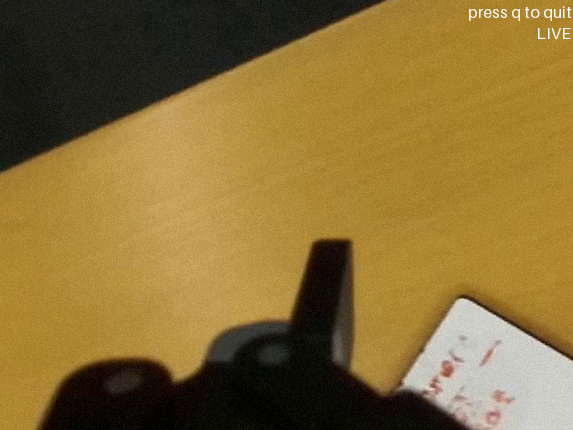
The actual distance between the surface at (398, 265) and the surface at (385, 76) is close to 11.6 cm.
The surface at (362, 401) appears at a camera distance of 10.0 cm.
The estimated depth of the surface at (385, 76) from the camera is 47.1 cm.
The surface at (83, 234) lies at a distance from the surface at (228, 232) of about 9.2 cm.
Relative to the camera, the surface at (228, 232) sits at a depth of 52.6 cm.
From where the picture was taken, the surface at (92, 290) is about 56.1 cm away.
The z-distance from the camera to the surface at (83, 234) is 54.9 cm.
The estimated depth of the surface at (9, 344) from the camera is 58.8 cm.
